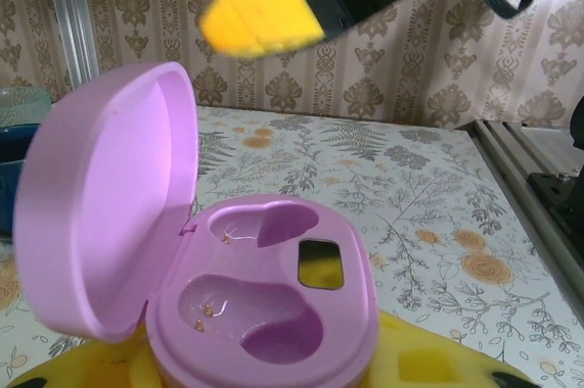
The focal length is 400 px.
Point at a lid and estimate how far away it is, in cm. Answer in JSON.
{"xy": [107, 185], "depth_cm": 7.1}
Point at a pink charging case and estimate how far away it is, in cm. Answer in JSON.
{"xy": [117, 212], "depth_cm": 7.4}
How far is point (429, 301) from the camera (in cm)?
30.2
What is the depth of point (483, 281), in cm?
32.2
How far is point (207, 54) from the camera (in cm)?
72.2
